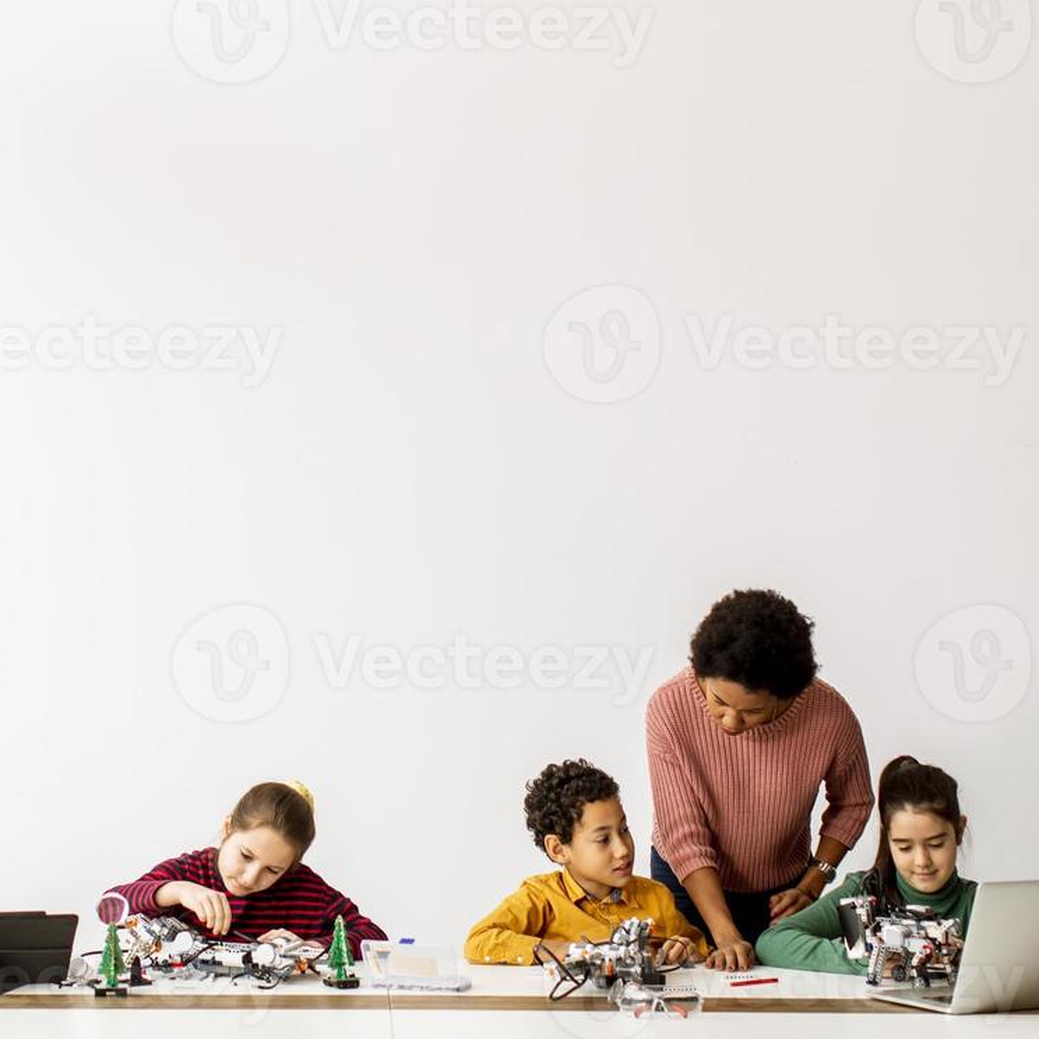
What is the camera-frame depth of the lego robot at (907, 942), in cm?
301.0
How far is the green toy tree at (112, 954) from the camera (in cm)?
286.9
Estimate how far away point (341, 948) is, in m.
2.98
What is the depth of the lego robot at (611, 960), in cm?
295.1
